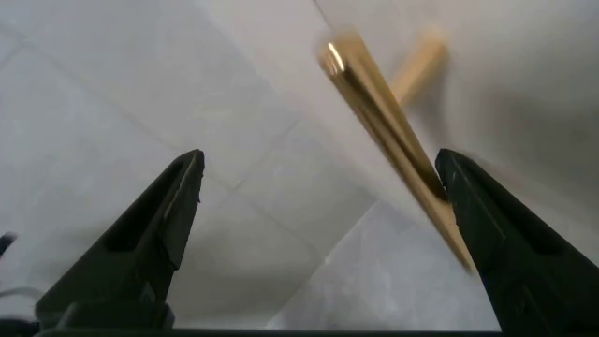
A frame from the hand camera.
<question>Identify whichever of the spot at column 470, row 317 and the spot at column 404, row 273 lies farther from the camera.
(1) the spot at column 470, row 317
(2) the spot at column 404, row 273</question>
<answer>(2) the spot at column 404, row 273</answer>
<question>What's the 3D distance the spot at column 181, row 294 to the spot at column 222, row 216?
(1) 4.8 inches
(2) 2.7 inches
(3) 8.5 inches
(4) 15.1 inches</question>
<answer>(3) 8.5 inches</answer>
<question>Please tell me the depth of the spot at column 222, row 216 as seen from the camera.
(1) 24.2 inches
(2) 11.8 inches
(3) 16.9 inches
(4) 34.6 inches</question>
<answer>(1) 24.2 inches</answer>
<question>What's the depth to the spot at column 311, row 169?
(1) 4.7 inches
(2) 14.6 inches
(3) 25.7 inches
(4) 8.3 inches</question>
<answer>(3) 25.7 inches</answer>
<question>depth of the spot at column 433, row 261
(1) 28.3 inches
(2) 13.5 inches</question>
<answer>(1) 28.3 inches</answer>
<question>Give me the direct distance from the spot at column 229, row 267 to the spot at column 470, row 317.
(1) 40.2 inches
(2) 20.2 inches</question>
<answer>(2) 20.2 inches</answer>
